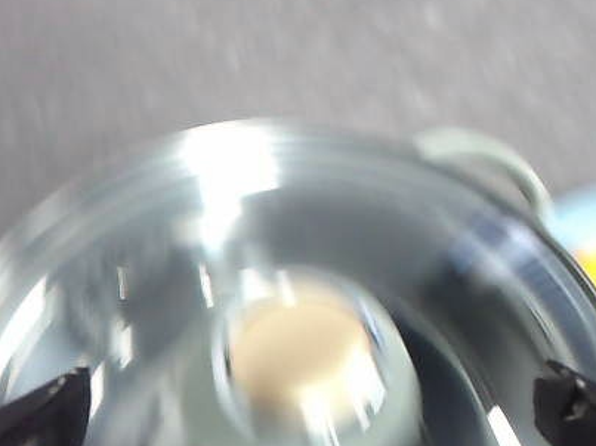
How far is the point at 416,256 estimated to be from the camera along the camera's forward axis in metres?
0.285

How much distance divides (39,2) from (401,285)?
37.0 cm

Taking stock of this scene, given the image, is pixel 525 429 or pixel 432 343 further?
pixel 432 343

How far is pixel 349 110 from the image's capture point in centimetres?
46.3

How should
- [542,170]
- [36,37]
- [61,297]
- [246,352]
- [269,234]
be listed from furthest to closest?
1. [36,37]
2. [542,170]
3. [269,234]
4. [61,297]
5. [246,352]

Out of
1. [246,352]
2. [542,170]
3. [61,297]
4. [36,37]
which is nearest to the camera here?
[246,352]

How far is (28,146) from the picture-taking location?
1.455ft

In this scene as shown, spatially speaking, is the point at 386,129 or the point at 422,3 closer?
the point at 386,129

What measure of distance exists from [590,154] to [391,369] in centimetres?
31.8

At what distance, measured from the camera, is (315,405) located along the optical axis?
167 mm

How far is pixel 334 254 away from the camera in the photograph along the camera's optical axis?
0.973ft

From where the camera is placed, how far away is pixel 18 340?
9.82 inches

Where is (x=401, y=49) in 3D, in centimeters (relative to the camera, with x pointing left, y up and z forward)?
(-7.5, 12.6, 49.3)

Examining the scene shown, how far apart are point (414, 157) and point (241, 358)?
137 millimetres

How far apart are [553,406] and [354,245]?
0.564ft

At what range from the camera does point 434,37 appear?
49.9 cm

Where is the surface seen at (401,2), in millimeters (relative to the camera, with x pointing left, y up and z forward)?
(-79, 168, 518)

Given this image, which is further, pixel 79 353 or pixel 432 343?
pixel 432 343

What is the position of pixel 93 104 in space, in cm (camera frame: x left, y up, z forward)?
(13.7, 8.0, 46.2)

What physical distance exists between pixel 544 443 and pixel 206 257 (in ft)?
0.513

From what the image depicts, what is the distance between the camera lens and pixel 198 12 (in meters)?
0.509

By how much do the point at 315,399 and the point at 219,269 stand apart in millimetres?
137

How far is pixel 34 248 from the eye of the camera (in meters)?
0.253
